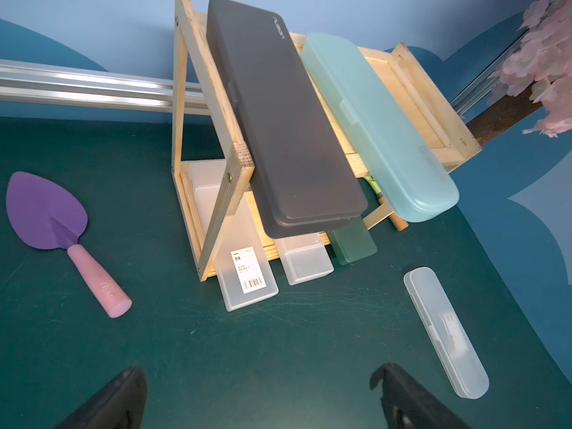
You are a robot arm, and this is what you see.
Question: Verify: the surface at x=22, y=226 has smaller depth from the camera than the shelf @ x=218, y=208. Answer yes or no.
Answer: no

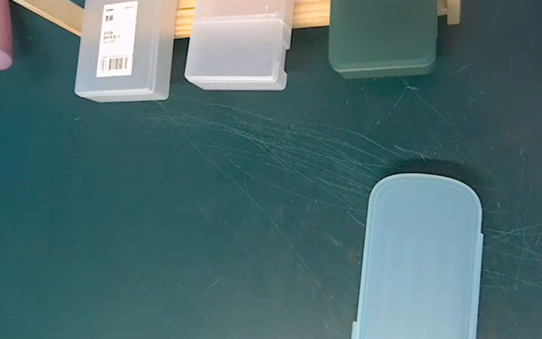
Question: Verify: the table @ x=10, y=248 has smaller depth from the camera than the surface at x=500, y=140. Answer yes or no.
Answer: no

